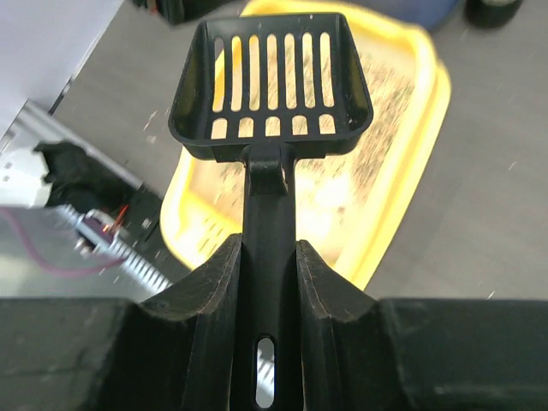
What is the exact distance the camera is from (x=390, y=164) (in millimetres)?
329

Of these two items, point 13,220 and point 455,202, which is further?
point 13,220

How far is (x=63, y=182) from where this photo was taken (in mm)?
429

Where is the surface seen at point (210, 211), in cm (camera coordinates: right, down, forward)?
(-8.5, 0.8, 44.1)

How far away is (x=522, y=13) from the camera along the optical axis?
44.7 cm

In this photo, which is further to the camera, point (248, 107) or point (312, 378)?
point (248, 107)

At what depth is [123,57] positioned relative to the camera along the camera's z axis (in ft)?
2.044

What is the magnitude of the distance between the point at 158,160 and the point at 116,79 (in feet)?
0.633

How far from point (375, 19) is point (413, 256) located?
286 millimetres

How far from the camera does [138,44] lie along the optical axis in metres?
0.619

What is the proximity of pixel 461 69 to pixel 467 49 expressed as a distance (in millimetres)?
31

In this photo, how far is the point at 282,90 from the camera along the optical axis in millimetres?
196

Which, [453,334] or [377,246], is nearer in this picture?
[453,334]

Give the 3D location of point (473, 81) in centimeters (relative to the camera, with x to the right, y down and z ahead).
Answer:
(27.0, -16.7, 45.0)

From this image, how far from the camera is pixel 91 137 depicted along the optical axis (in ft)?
2.020

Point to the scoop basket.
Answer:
(272, 86)

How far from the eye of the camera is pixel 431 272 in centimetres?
42.7

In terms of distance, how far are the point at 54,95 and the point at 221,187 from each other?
0.459 metres
